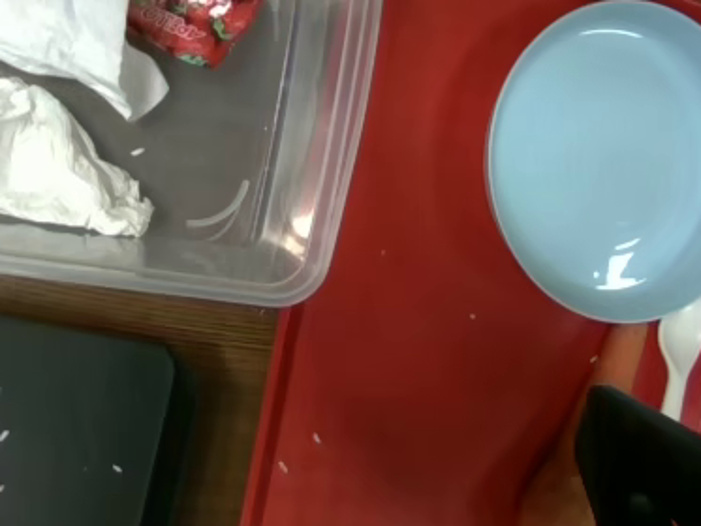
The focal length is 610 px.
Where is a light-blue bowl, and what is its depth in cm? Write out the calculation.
Position in the image: (626, 153)
Edge pixels: (625, 0), (625, 322)
Apparent span = 322 - 0 = 322 px
Physical span ~ 18.7 cm
Depth = focal length * physical span / apparent span = 610 * 18.7 / 322 = 35.4 cm
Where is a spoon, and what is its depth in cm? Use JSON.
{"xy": [685, 327], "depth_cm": 36.8}
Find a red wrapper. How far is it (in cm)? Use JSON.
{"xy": [196, 2], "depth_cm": 29.6}
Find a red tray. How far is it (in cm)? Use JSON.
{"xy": [433, 357], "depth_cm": 34.5}
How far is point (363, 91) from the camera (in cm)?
22.8
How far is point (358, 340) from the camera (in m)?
0.335
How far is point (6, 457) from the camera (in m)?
0.297
